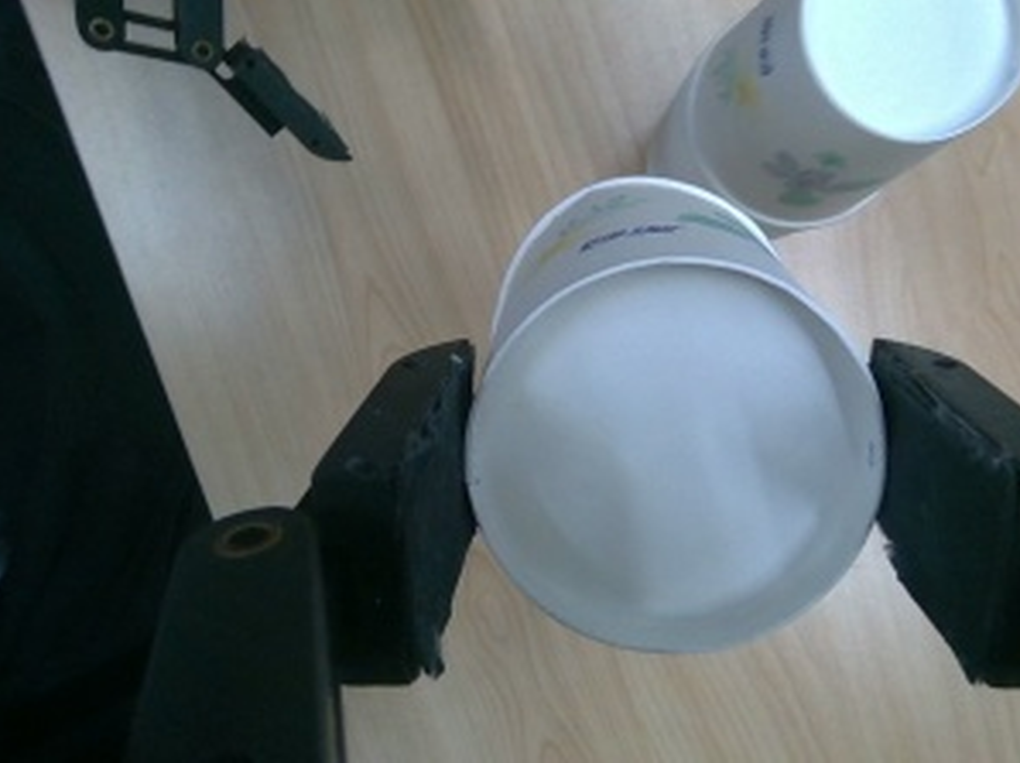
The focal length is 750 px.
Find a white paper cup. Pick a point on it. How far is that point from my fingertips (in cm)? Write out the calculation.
Where the fingertips would meet: pixel (663, 395), depth ≈ 11.2 cm
White paper cup: pixel (672, 446), depth ≈ 8.9 cm
Forward = object depth - fingertip depth = 8.9 - 11.2 = -2.3 cm
Right of the fingertips ≈ -0.1 cm
Down from the fingertips ≈ 0.5 cm
Distance = sqrt(forward^2 + right^2 + down^2) = sqrt((-2.3)^2 + (-0.1)^2 + 0.5^2) = 2.4 cm
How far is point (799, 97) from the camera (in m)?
0.172
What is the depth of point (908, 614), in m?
0.357
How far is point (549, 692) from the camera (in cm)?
34.7
